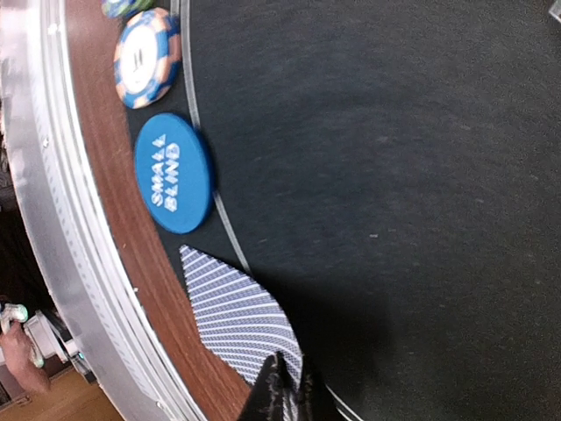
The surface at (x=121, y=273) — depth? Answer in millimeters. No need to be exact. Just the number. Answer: 184
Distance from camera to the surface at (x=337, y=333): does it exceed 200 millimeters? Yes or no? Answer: No.
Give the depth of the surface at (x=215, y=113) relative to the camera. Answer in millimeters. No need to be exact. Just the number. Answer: 93
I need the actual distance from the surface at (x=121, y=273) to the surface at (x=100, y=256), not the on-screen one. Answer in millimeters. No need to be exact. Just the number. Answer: 34
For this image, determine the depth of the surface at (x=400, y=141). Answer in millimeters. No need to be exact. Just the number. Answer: 65
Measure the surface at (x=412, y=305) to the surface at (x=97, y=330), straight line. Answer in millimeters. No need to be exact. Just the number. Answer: 355
